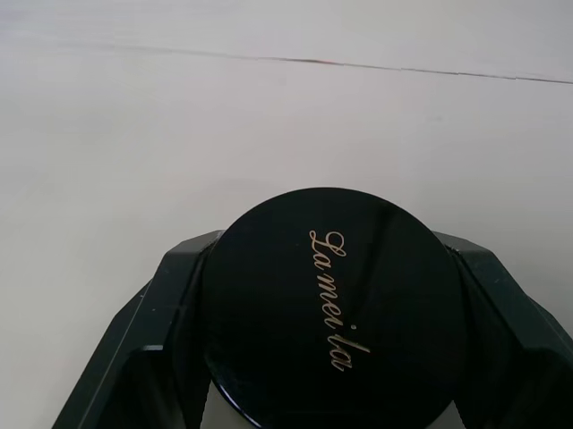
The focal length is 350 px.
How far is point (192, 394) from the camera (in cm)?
6.7
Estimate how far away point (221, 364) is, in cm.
6.2
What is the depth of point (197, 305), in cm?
6.8
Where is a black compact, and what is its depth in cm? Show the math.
Location: (329, 313)
Edge pixels: (124, 308), (542, 308)
Size in the image = 542 − 124 = 418 px
Actual size ≈ 7.4 cm
Depth = focal length × actual size ÷ size in the image = 350 × 7.4 ÷ 418 = 6.2 cm
